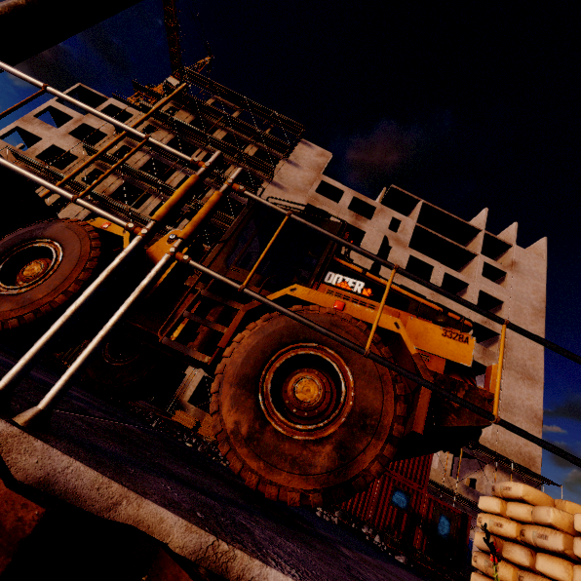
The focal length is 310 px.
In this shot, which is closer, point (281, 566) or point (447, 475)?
point (281, 566)

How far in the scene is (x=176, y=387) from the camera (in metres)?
22.8

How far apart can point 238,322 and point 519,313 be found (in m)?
37.2

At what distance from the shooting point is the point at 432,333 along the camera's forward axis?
4.06 m

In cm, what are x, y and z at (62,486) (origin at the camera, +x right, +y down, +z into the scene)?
(-65, 56, 90)

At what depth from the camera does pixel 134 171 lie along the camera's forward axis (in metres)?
28.8

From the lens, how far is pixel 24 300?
12.7ft

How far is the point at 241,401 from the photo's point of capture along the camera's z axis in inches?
118

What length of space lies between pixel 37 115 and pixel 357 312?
42032 mm

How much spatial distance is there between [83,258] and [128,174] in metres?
30.4

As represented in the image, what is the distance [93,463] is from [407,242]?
35.3m

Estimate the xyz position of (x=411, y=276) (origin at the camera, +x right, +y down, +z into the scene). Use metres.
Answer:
(0.62, -0.07, 1.59)

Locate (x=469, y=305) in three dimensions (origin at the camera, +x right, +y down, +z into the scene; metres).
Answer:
(0.91, 0.08, 1.58)

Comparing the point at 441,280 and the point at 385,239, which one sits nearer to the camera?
the point at 385,239

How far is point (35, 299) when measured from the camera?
12.6 feet

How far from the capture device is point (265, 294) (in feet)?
13.7

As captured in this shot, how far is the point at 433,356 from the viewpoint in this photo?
3.96m

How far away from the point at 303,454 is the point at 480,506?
9.58 ft

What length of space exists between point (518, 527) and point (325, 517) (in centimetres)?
308

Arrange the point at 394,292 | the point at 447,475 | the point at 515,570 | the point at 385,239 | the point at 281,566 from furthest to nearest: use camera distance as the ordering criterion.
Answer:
the point at 447,475 > the point at 385,239 > the point at 394,292 > the point at 515,570 > the point at 281,566

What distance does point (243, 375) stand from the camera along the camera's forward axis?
314cm

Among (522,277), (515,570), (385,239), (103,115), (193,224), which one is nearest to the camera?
(193,224)

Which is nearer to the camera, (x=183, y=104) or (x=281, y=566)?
(x=281, y=566)
